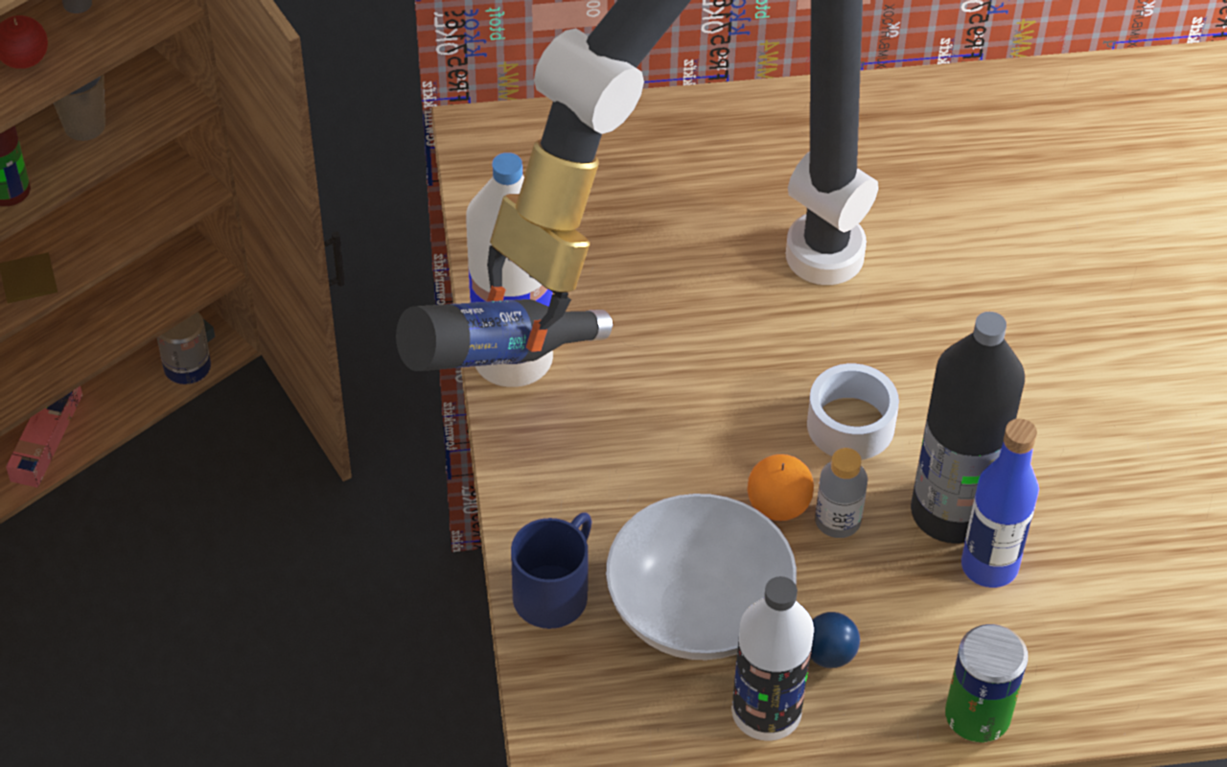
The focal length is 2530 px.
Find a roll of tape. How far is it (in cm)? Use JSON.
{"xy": [856, 387], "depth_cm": 274.5}
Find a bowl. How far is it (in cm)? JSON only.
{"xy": [694, 572], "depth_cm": 261.2}
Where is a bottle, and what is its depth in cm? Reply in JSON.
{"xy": [965, 426], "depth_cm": 248.5}
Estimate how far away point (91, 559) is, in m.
3.751
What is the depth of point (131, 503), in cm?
381.4
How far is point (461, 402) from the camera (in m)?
3.483
